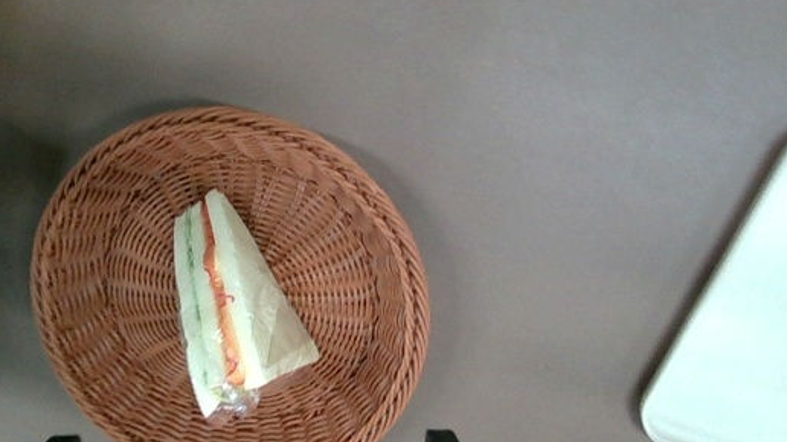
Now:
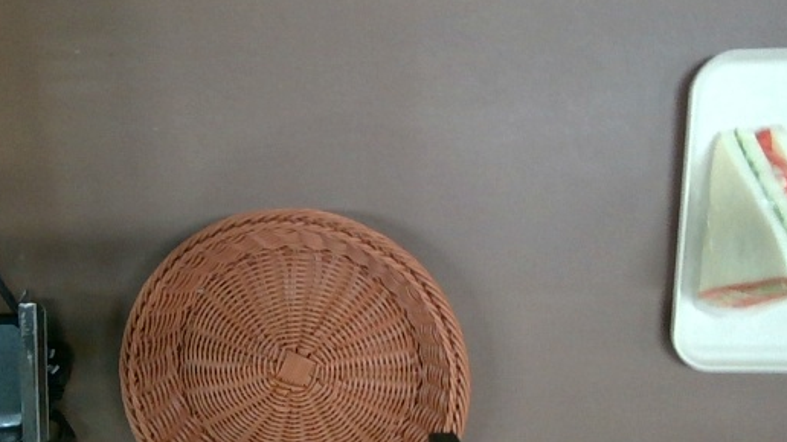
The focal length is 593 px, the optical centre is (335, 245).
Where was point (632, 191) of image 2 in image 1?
[670, 236]
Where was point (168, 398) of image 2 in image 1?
[84, 281]
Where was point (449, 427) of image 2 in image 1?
[379, 417]
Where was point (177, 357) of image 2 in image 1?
[108, 240]
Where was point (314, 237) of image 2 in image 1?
[305, 164]
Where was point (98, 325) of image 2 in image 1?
[29, 173]
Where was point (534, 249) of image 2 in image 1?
[540, 260]
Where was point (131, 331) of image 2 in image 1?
[61, 198]
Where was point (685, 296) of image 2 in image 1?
[674, 364]
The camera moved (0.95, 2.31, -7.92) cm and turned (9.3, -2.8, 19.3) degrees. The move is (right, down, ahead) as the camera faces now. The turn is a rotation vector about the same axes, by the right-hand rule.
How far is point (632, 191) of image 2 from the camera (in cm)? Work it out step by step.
Same point in image 1: (670, 236)
Lens distortion: small
Without the rotation = (670, 236) rotated by (-9.3, 2.8, -19.3) degrees = (701, 214)
Disparity in x = 701 - 632 = 69 px
Pixels from centre = 701 - 335 = 366 px
Depth = (focal length × move right - pixels from centre × move ahead) / disparity = (593 × 0.95 - 366 × (-7.92)) / 69 = (563.35 - (-2898.72)) / 69 = 3462.07 / 69 = 50.2 cm
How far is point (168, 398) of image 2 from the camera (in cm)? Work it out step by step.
Same point in image 1: (84, 281)
Lens distortion: small
Without the rotation = (84, 281) rotated by (-9.3, 2.8, -19.3) degrees = (152, 454)
Disparity in y = 454 - 398 = 56 px
Pixels from centre = 454 - 245 = 209 px
Depth = (focal length × move down - pixels from centre × move ahead) / disparity = (593 × 2.31 - 209 × (-7.92)) / 56 = (1369.83 - (-1655.28)) / 56 = 3025.11 / 56 = 54.0 cm
